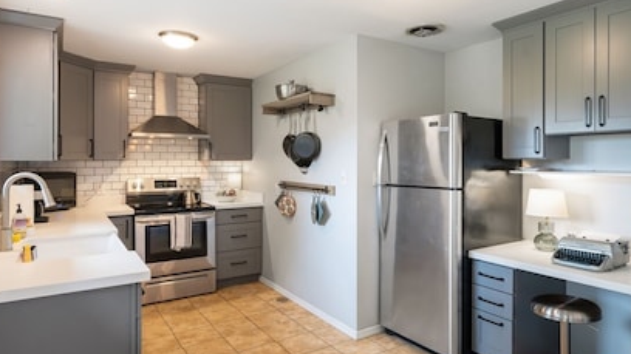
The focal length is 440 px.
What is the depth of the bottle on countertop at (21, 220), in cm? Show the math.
Opposite edges: (21, 204), (13, 241)
Real size ≈ 22.2 cm
Size in pixels = sqrt((21 - 13)^2 + (241 - 204)^2) = 38 px
Distance = focal length * real size / size in pixels = 440 * 22.2 / 38 = 257.1 cm
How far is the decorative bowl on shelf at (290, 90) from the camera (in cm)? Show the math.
Opposite edges: (276, 95), (307, 85)
Real size ≈ 30.0 cm
Size in pixels = sqrt((307 - 276)^2 + (95 - 85)^2) = 33 px
Distance = focal length * real size / size in pixels = 440 * 30.0 / 33 = 400.0 cm
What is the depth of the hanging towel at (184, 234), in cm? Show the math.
Opposite edges: (184, 213), (184, 249)
Real size ≈ 36.9 cm
Size in pixels = 249 - 213 = 36 px
Distance = focal length * real size / size in pixels = 440 * 36.9 / 36 = 451.0 cm
